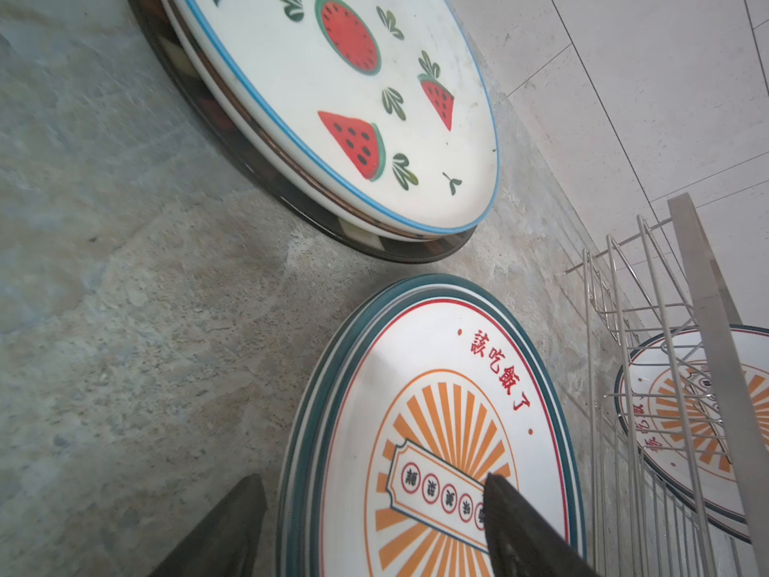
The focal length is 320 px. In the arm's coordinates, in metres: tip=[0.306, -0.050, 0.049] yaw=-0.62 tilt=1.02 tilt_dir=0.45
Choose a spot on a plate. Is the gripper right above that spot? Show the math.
Plate: pixel (361, 85)
Where the gripper would land: (337, 488)
Gap right in the image ≈ -0.001 m
Gap up in the image ≈ 0.168 m
Image right, in the arm's axes = (cos(yaw), sin(yaw)) = (cos(-0.62), sin(-0.62)) = (0.814, -0.581)
Image up, in the arm's axes = (-sin(yaw), cos(yaw)) = (0.581, 0.814)
Move = gap right * image right + gap up * image up = -0.001 * (0.814, -0.581) + 0.168 * (0.581, 0.814) = (0.097, 0.137) m
Goal = tip + move = (0.306, -0.050) + (0.097, 0.137) = (0.403, 0.087) m
Distance to move = sqrt(0.097^2 + 0.137^2) = 0.168 m
Lined up (within 0.02 m)? 0.168 >= 0.02, so no
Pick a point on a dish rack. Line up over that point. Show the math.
Dish rack: pixel (652, 537)
Where the gripper would land: (337, 488)
Gap right in the image ≈ 0.421 m
Gap up in the image ≈ -0.075 m
Image right, in the arm's axes = (cos(yaw), sin(yaw)) = (cos(-0.62), sin(-0.62)) = (0.814, -0.581)
Image up, in the arm's axes = (-sin(yaw), cos(yaw)) = (0.581, 0.814)
Move = gap right * image right + gap up * image up = 0.421 * (0.814, -0.581) + (-0.075) * (0.581, 0.814) = (0.299, -0.306) m
Goal = tip + move = (0.306, -0.050) + (0.299, -0.306) = (0.605, -0.356) m
Distance to move = sqrt(0.299^2 + (-0.306)^2) = 0.428 m
Lined up before moving (within 0.02 m)? 0.428 >= 0.02, so no
